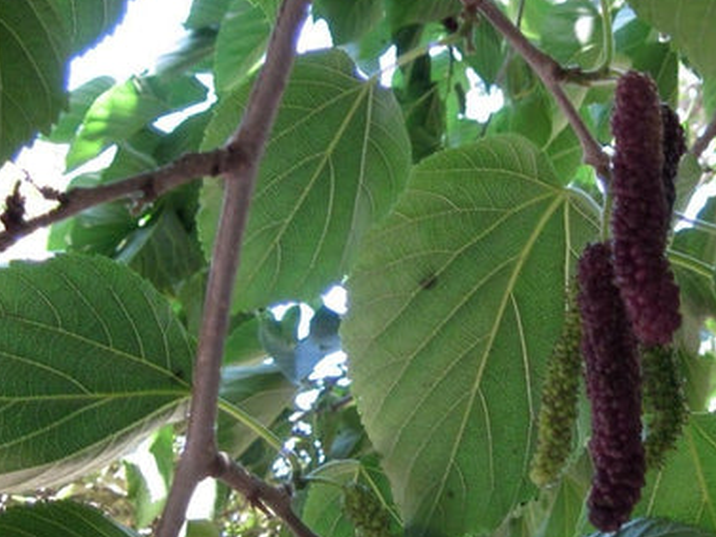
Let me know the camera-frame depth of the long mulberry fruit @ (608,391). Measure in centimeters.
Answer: Approximately 53.2 cm
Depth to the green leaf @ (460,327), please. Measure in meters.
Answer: Approximately 0.633 m
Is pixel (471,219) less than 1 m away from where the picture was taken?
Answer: Yes
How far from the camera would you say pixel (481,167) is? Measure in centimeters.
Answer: Approximately 64.3 cm
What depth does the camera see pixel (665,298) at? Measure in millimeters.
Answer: Approximately 523 mm
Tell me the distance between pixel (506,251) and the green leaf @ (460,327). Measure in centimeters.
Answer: Approximately 3.1 cm
